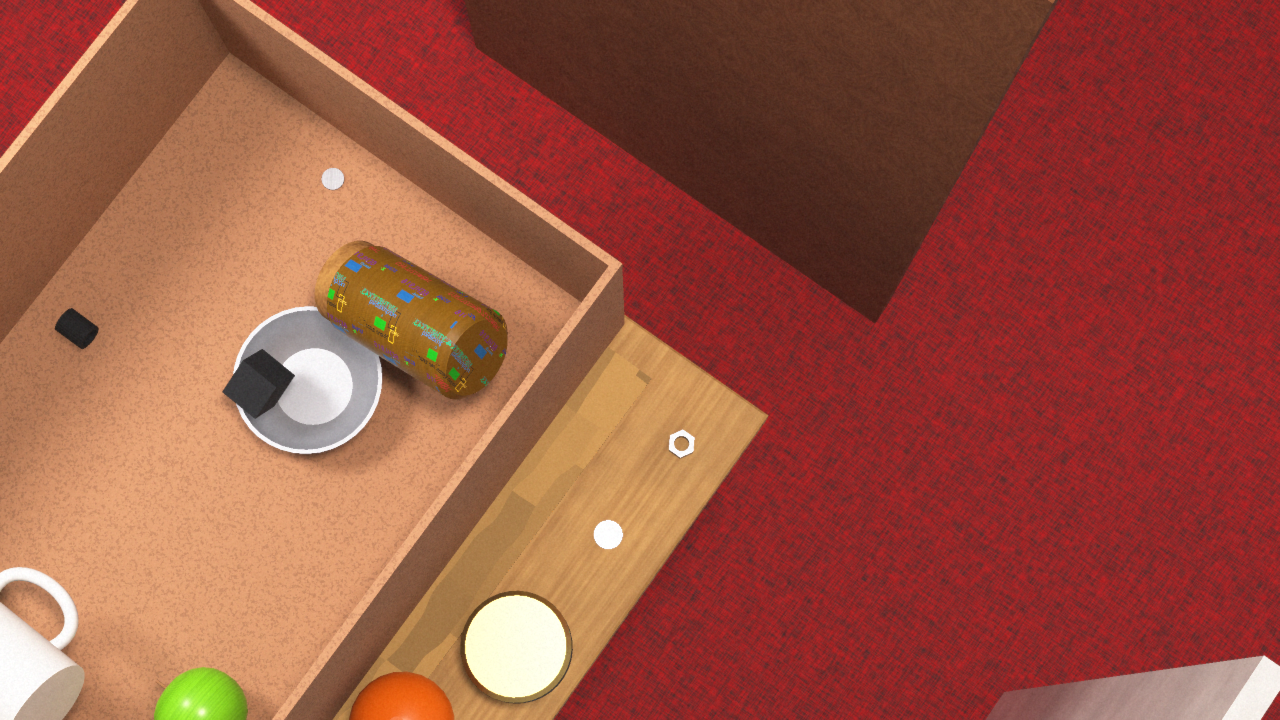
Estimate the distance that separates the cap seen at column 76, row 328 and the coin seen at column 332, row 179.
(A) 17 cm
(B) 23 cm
(B) 23 cm
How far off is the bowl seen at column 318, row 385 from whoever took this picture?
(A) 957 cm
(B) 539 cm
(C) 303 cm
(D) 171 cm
(D) 171 cm
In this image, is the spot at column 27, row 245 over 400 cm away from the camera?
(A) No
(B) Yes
(A) No
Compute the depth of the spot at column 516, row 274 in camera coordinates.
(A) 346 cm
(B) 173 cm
(B) 173 cm
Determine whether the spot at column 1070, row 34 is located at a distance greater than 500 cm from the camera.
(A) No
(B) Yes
(A) No
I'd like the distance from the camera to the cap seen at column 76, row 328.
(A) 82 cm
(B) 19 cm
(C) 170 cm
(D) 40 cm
(C) 170 cm
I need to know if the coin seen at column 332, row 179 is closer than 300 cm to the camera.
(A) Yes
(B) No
(A) Yes
